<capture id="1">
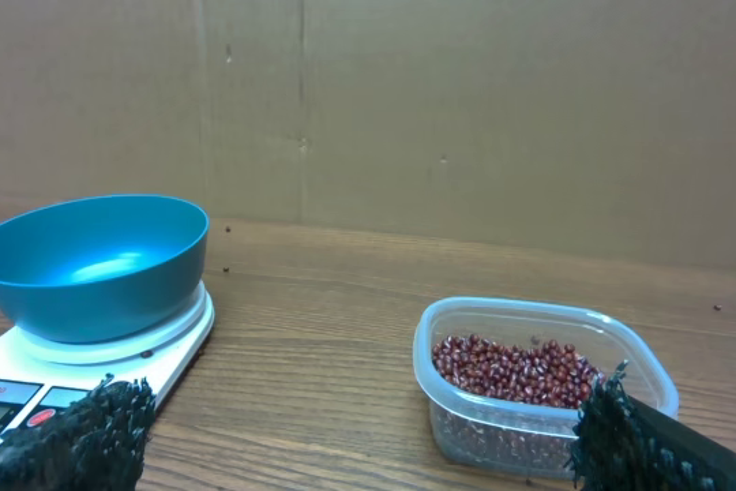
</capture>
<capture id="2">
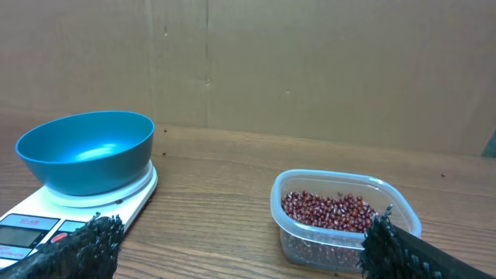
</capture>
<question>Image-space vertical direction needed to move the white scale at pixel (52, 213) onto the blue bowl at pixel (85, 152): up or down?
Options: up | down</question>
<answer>up</answer>
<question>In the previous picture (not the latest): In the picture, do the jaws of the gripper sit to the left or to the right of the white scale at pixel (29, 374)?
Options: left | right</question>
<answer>right</answer>
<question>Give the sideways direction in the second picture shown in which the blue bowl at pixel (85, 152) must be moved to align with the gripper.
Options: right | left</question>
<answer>right</answer>
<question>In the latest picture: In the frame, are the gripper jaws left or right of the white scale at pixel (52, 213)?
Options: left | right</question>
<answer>right</answer>
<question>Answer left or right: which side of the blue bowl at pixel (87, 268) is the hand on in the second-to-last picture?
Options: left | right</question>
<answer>right</answer>
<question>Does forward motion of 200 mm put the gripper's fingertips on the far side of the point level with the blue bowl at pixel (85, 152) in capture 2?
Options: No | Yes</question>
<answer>No</answer>
